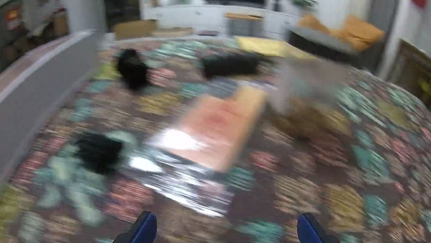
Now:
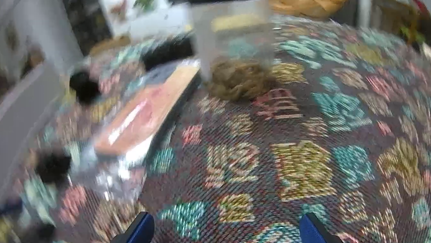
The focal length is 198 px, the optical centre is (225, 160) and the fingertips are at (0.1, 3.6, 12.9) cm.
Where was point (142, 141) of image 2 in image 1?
[220, 154]
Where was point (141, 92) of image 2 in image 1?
[205, 99]
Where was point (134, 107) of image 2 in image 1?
[204, 115]
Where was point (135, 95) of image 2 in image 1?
[198, 101]
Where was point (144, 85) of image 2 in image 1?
[206, 92]
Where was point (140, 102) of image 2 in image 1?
[209, 112]
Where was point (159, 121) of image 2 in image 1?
[235, 139]
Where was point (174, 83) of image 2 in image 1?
[246, 105]
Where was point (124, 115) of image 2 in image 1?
[193, 121]
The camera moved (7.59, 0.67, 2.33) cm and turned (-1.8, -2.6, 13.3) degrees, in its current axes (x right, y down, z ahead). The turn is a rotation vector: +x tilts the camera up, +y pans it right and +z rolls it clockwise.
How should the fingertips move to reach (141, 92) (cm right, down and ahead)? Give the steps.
Same point in image 1: (205, 99)
Lens distortion: too large to triangulate
Depth ~ 22.0 cm
Right of the camera ~ -10.4 cm
Down from the camera ~ -8.4 cm
From the fingertips = (right, down, depth) - fingertips = (-10.4, -8.4, 22.0) - (0.1, 3.6, 12.9) = (-10.5, -12.0, 9.1) cm
Between the fingers? no
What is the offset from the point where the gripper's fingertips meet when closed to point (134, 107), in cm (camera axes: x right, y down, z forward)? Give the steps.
Same point in image 1: (204, 115)
Lens distortion: too large to triangulate
Depth ~ 20.0 cm
Right of the camera ~ -10.2 cm
Down from the camera ~ -5.9 cm
From the fingertips = (right, down, depth) - fingertips = (-10.2, -5.9, 20.0) - (0.1, 3.6, 12.9) = (-10.3, -9.5, 7.1) cm
Between the fingers? no
